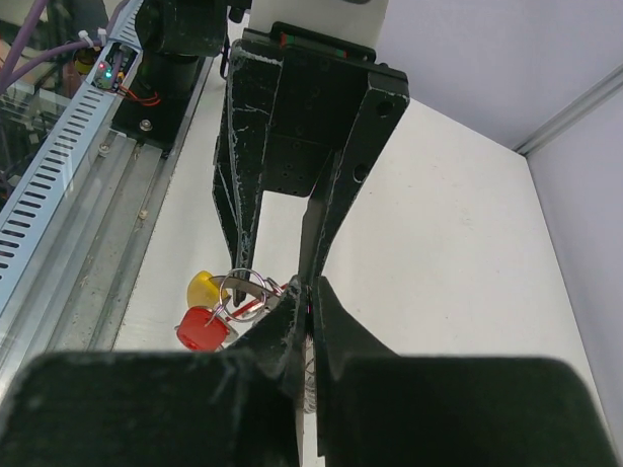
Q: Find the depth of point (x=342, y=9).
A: 16.8 centimeters
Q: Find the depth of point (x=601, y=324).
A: 65.8 centimeters
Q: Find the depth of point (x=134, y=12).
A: 55.2 centimeters
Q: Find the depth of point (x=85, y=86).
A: 46.7 centimeters
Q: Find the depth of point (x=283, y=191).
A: 24.8 centimeters
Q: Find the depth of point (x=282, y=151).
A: 21.6 centimeters
